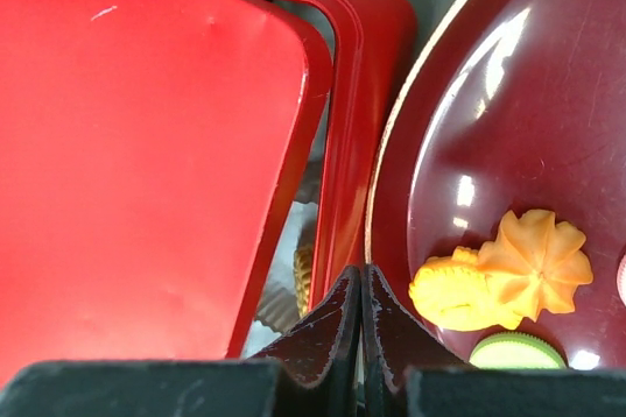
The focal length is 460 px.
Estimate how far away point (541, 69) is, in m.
0.162
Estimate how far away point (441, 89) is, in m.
0.173
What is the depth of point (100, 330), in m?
0.201
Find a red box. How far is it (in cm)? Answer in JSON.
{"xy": [363, 46], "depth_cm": 12.5}
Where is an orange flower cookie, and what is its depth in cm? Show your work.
Position in the image: (536, 267)
Edges: (413, 300), (580, 249)
Size in the image = √((580 - 413)² + (300 - 249)²) = 175 px
Actual size ≈ 7.1 cm
Depth = focal length × actual size / size in the image = 460 × 7.1 / 175 = 18.7 cm
